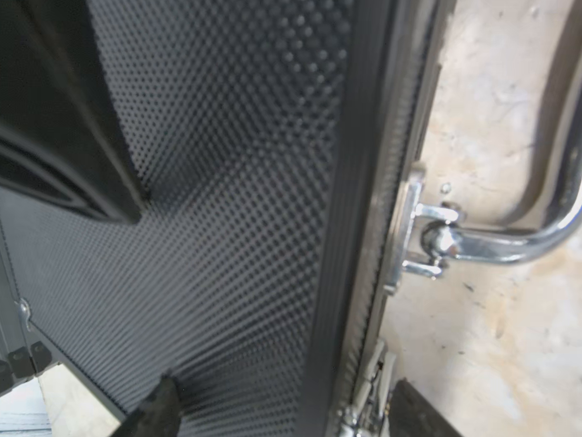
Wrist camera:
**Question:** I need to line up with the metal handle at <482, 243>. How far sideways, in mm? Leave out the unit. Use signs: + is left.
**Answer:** -56

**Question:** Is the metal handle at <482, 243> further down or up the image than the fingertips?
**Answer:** up

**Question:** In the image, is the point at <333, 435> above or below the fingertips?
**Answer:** below

